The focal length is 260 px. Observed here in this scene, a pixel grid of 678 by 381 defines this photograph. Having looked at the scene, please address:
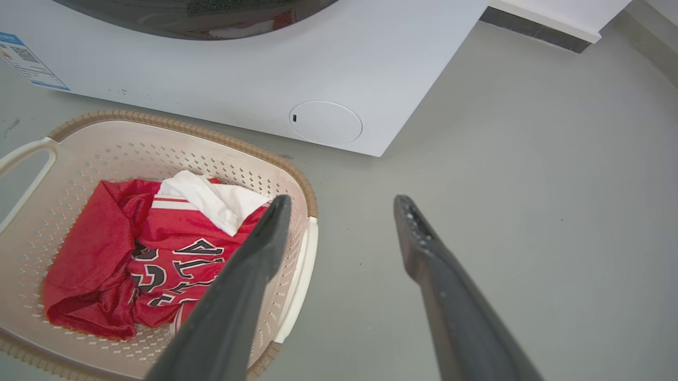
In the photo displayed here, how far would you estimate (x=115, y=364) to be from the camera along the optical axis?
8.41 inches

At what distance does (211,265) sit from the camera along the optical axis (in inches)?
12.25

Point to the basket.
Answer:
(106, 158)

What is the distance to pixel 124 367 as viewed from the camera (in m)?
0.21

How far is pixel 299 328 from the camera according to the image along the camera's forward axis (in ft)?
1.15

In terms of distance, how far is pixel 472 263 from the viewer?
1.398ft

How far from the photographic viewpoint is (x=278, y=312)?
0.25m
